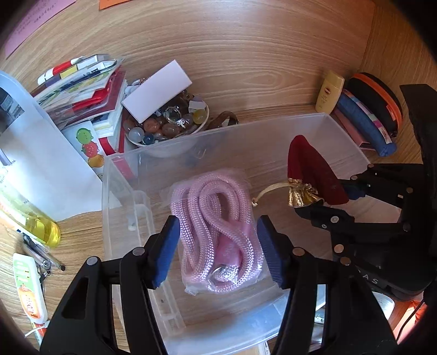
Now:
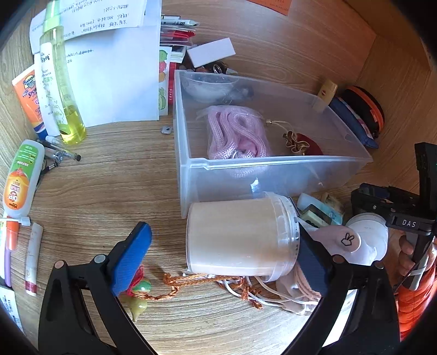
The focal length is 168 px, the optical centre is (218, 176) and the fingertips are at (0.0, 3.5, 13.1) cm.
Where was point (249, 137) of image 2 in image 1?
[229, 236]
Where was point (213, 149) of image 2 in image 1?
[185, 267]
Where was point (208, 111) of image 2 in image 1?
[172, 193]
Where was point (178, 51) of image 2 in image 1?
[103, 120]
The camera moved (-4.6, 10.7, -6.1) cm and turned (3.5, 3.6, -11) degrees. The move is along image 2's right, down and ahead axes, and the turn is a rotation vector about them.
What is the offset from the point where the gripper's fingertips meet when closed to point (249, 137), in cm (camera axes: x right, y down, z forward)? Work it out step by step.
In image 1: (229, 236)
Lens distortion: small
Without the rotation = (229, 236) rotated by (-3.5, -3.6, 11) degrees = (206, 248)
Disparity in y = 248 - 137 = 111 px
Pixels from centre = 248 - 176 = 72 px
Depth = (focal length * move down - pixels from centre * move ahead) / disparity = (168 * 10.7 - 72 * (-6.1)) / 111 = (1797.6 - (-439.2)) / 111 = 2236.8 / 111 = 20.2 cm
Right of the camera ≈ 3.7 cm
Down from the camera ≈ -4.9 cm
Offset = (right, down, depth) - fingertips = (3.7, -4.9, 20.2) - (0.0, 3.5, 13.1) = (3.7, -8.4, 7.1) cm
Would closing now pinch that exact spot? no
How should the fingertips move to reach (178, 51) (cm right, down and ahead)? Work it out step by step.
In image 1: (103, 120)
Lens distortion: too large to triangulate
Estimated depth ≈ 17.7 cm
Right of the camera ≈ -5.5 cm
Down from the camera ≈ -17.0 cm
Offset = (right, down, depth) - fingertips = (-5.5, -17.0, 17.7) - (0.0, 3.5, 13.1) = (-5.5, -20.5, 4.6) cm
Would closing now pinch that exact spot? no
